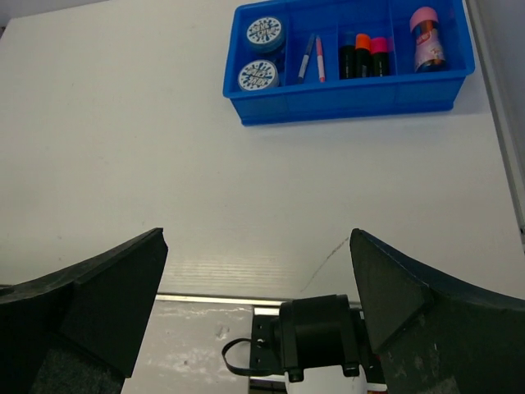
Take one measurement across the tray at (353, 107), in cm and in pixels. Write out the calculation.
Real span: about 35.0 cm
Opposite edges: (225, 64), (473, 50)
Apparent span = sqrt((473 - 225)^2 + (64 - 50)^2) = 248 px
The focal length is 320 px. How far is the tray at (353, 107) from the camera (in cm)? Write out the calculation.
Depth = focal length * real span / apparent span = 320 * 35.0 / 248 = 45.2 cm
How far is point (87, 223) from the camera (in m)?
0.56
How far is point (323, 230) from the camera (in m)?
0.46
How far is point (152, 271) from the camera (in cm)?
13.2
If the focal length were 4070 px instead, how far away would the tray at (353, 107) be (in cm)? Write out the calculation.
Depth = focal length * real span / apparent span = 4070 * 35.0 / 248 = 574.4 cm
